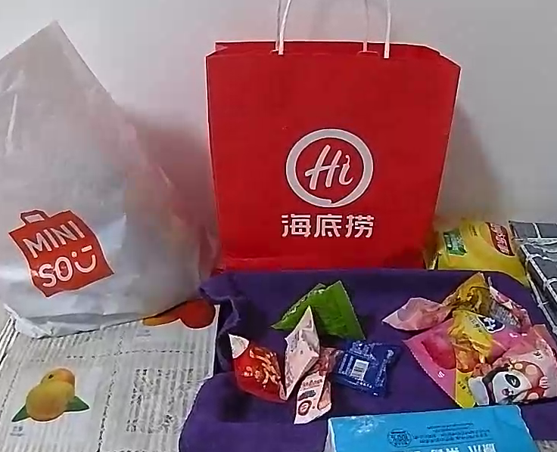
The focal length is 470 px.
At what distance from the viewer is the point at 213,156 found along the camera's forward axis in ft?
1.466

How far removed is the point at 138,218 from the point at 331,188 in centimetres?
18.8

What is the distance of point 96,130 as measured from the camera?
386 millimetres

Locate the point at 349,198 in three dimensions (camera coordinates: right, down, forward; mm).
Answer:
(70, -29, 470)

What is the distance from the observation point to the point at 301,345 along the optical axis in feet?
1.308

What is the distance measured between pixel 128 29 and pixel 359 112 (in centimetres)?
28.4

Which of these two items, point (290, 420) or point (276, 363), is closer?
point (290, 420)

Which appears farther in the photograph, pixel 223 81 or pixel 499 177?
pixel 499 177

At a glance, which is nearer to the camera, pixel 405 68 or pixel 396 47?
pixel 405 68

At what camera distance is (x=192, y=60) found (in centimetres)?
51.1

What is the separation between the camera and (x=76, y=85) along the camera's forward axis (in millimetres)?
368

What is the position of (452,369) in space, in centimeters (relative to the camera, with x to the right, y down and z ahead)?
(16.1, 12.9, 39.3)

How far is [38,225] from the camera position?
0.412 m

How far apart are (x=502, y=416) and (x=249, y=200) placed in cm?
31.2

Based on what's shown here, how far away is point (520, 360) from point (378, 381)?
5.06 inches

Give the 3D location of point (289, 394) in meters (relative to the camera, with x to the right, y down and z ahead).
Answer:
(0.008, 0.148, 0.390)

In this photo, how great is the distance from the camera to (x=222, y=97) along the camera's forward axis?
1.369 feet

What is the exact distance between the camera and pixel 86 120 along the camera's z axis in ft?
1.232

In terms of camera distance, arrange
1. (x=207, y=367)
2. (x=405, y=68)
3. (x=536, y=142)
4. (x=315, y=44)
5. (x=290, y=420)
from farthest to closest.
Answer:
(x=536, y=142)
(x=315, y=44)
(x=207, y=367)
(x=405, y=68)
(x=290, y=420)

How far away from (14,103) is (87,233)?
153 mm

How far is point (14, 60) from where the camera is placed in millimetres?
309

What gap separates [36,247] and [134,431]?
0.691ft

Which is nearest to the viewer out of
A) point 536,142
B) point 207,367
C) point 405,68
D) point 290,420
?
point 290,420
